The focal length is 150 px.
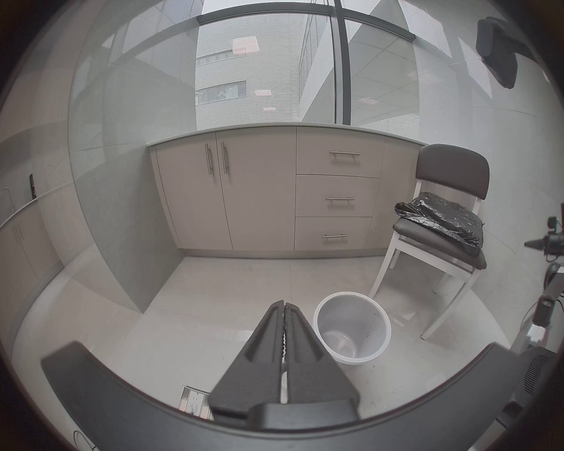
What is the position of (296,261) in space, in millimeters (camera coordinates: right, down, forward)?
(97, 230, 976)

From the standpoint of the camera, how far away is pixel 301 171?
2.257 ft

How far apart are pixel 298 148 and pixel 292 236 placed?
46.7 centimetres

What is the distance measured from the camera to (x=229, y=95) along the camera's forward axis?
910mm

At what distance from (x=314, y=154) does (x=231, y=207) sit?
49.0 centimetres

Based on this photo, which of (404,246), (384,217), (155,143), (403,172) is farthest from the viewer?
(384,217)

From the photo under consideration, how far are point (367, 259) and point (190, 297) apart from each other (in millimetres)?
1137

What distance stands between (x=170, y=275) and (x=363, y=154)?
1295 mm

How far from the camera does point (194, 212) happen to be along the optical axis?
30.67 inches

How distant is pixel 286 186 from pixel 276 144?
20.1cm

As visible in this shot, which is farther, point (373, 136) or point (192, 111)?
point (192, 111)

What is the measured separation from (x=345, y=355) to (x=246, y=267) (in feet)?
2.31

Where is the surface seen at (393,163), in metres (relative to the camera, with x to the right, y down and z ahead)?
(0.579, -0.329, 0.649)

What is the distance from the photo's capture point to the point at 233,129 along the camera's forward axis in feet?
1.93

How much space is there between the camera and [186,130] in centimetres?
88.4

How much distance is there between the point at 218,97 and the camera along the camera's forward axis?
35.76 inches

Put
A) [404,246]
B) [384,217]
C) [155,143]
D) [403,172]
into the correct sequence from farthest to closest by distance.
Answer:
[384,217]
[403,172]
[155,143]
[404,246]

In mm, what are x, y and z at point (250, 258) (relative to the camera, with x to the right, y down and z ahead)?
(-210, 218, 1003)

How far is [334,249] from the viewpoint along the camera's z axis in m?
0.90

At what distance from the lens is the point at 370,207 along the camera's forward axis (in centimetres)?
76.8

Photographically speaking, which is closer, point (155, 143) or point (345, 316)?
point (345, 316)

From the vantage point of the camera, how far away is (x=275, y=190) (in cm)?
73.4

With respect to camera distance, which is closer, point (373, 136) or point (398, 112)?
point (373, 136)
